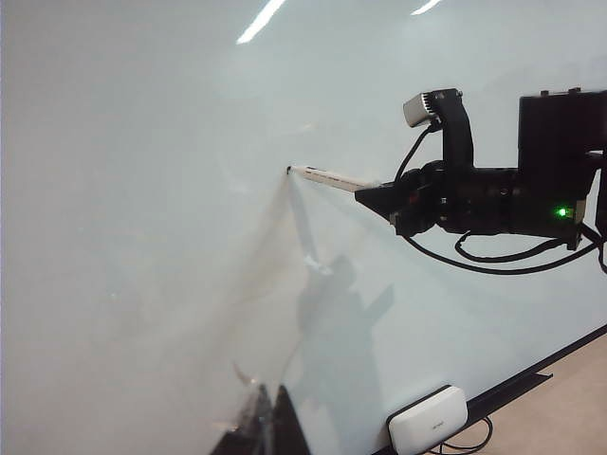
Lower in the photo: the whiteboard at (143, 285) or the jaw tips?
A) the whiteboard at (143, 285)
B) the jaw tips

B) the jaw tips

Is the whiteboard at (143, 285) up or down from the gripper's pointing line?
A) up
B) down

B) down

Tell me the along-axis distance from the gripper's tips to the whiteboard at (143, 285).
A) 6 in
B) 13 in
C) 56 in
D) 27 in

B) 13 in

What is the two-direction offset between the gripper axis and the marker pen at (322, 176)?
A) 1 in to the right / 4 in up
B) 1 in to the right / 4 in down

B) 1 in to the right / 4 in down

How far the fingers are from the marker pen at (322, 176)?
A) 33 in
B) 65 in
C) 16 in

C) 16 in

